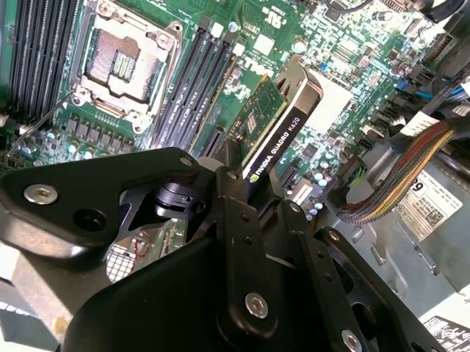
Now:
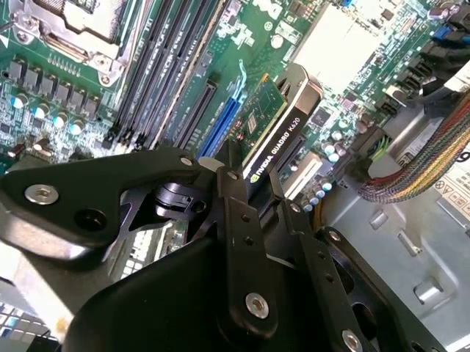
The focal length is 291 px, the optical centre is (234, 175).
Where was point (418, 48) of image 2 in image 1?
[386, 96]
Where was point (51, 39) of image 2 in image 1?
[98, 102]
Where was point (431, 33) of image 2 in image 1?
[394, 85]
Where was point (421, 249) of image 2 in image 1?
[386, 260]
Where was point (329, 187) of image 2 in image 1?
[320, 206]
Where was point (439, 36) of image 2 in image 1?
[400, 88]
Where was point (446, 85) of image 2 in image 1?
[401, 131]
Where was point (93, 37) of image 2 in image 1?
[129, 100]
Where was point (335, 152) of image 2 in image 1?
[323, 178]
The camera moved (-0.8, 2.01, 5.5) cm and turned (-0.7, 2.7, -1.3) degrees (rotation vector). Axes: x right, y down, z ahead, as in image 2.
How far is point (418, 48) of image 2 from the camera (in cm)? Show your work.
Same point in image 1: (386, 96)
Lens distortion: small
With the camera's turn undone = (386, 96) rotated by (0.7, -2.7, 1.3) degrees = (371, 97)
Shift in y = 97 - 48 = 49 px
Pixels from centre = 97 - 175 = -78 px
Depth = (focal length * move down - pixels from centre * move ahead) / shift = (291 * 2.01 - (-78) * 5.5) / 49 = (584.91 - (-429)) / 49 = 1013.91 / 49 = 20.7 cm
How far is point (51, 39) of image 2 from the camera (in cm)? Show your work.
Same point in image 1: (98, 102)
Lens distortion: small
With the camera's turn undone = (98, 102) rotated by (0.7, -2.7, 1.3) degrees = (82, 93)
Shift in y = 93 - 39 = 54 px
Pixels from centre = 93 - 175 = -82 px
Depth = (focal length * move down - pixels from centre * move ahead) / shift = (291 * 2.01 - (-82) * 5.5) / 54 = (584.91 - (-451)) / 54 = 1035.91 / 54 = 19.2 cm
